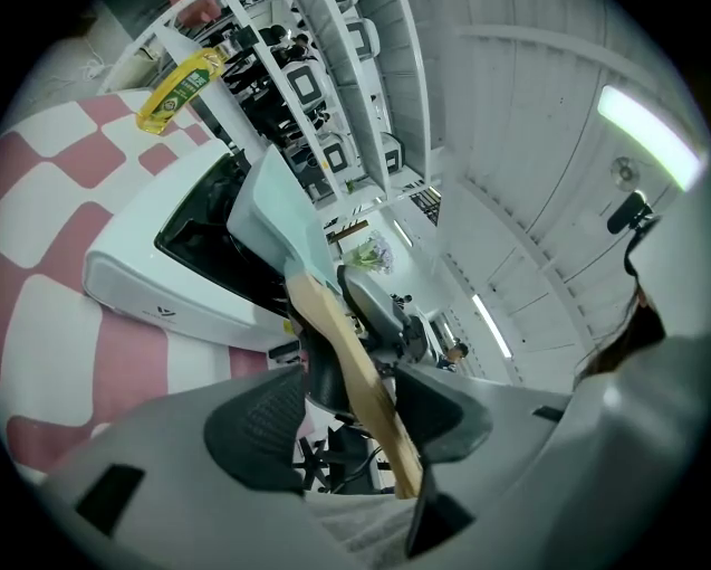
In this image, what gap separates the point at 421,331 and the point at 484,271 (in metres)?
3.392

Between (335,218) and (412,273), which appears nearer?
(335,218)

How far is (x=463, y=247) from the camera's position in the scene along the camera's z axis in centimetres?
303.3

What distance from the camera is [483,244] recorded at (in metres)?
2.394

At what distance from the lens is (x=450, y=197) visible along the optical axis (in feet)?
7.716

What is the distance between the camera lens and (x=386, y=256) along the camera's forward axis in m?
0.534

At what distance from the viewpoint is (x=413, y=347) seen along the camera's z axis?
7.06 inches

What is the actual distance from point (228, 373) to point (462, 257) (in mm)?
3980

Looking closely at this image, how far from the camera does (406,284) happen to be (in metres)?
4.958

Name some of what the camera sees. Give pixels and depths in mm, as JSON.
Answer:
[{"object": "handle", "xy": [355, 380], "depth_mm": 110}]

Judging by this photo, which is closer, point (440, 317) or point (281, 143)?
point (281, 143)

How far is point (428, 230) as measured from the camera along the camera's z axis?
4.019 meters

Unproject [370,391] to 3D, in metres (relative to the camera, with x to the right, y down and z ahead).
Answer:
(0.010, 0.074, 0.105)

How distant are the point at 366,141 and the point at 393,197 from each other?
544 millimetres

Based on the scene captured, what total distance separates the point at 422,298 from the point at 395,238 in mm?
2072

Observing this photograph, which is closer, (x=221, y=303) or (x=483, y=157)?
(x=221, y=303)

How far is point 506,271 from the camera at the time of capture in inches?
83.37

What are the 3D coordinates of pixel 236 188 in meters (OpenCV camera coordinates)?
(-0.160, -0.131, 0.180)
